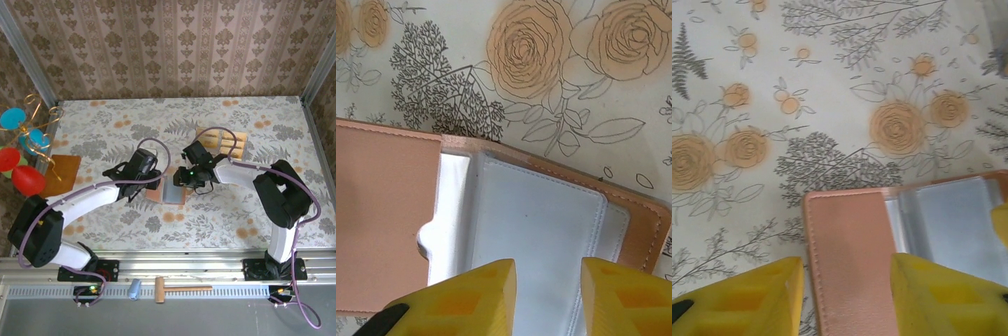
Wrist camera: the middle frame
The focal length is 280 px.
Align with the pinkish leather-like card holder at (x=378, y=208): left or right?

Left

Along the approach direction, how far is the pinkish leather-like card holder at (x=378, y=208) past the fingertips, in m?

0.039 meters

